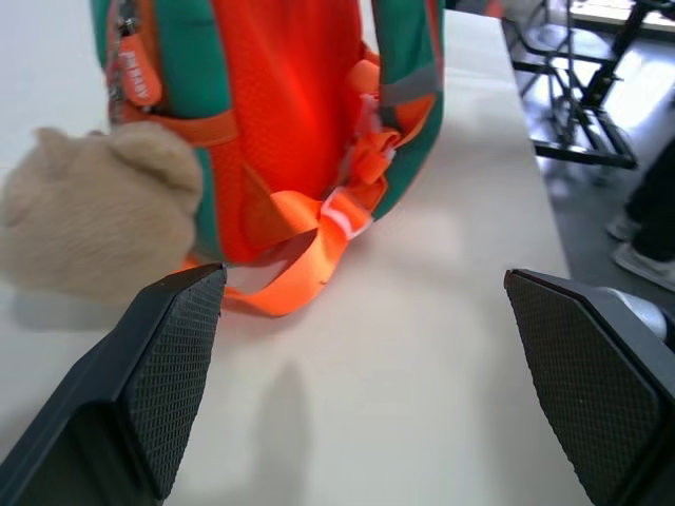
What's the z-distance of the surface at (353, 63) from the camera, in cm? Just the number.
26.7
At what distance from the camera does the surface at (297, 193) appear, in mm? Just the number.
224
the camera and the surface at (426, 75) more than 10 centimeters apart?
Yes
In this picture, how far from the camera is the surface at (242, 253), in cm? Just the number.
23.0
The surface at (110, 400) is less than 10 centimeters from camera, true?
Yes
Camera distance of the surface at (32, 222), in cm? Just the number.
14.4
